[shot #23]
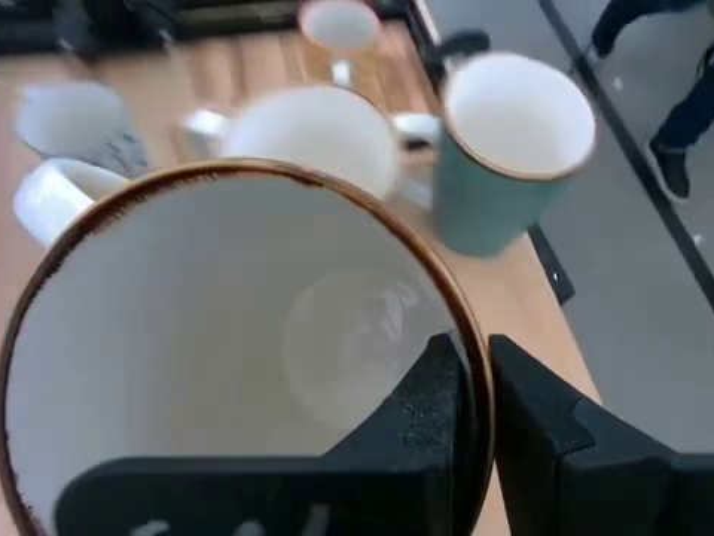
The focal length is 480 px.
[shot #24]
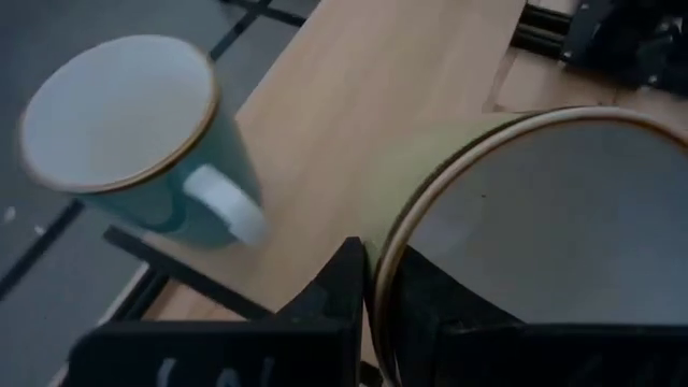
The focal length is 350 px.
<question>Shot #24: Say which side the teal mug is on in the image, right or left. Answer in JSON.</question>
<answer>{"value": "left"}</answer>
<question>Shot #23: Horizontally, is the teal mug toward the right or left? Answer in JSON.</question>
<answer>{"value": "right"}</answer>
